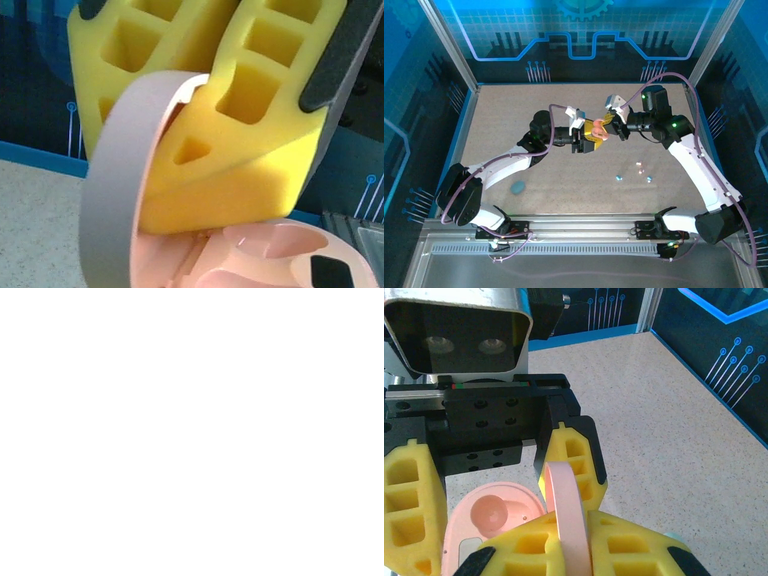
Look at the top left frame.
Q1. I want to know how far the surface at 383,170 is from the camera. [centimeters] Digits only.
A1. 64.5

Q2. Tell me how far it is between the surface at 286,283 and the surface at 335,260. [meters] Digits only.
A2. 0.015

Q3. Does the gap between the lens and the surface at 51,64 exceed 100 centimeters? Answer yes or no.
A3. No.

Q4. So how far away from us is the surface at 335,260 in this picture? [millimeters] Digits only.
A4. 76

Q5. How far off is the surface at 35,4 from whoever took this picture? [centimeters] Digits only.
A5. 63.9

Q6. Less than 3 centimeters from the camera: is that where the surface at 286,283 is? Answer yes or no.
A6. No.

